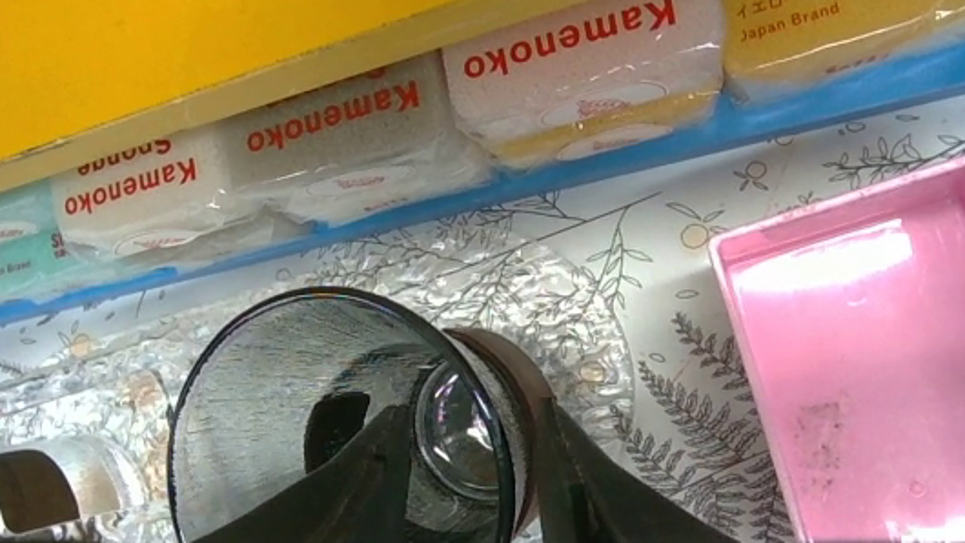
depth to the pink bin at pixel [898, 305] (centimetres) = 21
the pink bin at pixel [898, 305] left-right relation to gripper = right
